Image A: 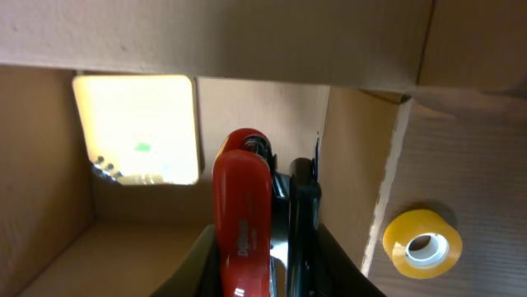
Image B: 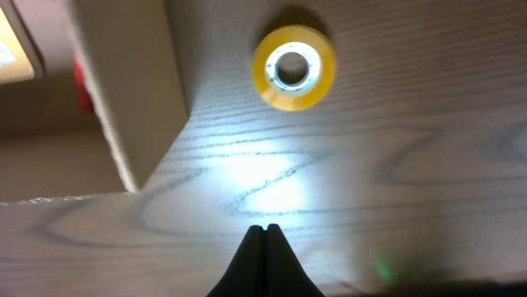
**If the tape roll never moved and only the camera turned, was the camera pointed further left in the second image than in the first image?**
no

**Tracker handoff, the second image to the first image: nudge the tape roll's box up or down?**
down

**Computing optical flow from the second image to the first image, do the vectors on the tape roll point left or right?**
right

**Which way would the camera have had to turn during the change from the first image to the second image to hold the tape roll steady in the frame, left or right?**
left

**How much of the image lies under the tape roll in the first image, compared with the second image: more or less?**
less

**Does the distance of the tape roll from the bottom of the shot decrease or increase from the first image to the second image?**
increase

